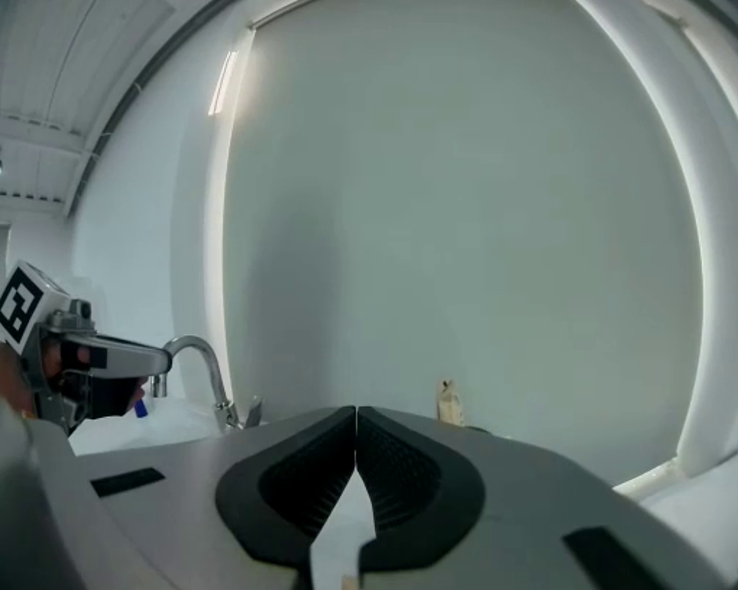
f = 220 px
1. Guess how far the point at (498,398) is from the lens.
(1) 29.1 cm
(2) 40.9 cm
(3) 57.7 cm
2
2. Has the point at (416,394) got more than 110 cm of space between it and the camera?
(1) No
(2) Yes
1
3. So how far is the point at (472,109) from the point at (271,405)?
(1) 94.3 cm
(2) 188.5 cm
1
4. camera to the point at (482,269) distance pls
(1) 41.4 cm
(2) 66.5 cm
1
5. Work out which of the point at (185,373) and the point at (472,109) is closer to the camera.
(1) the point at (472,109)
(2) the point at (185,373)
1
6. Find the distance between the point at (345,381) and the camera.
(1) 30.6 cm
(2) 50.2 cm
2
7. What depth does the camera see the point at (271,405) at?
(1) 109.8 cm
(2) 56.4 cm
2
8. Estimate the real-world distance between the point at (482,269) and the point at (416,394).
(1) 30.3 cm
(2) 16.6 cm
1
